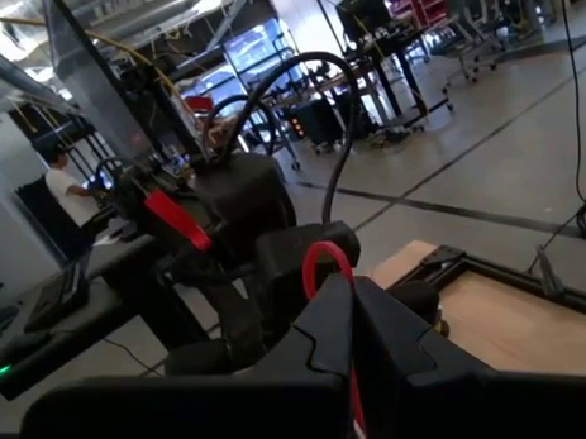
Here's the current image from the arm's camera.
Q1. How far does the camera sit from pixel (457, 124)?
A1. 373.3 cm

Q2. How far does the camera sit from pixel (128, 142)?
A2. 101.2 cm

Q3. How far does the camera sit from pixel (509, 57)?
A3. 458.4 cm

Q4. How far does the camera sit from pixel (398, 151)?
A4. 392.7 cm

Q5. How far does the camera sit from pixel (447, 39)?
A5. 498.9 cm

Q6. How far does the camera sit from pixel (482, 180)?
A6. 257.7 cm

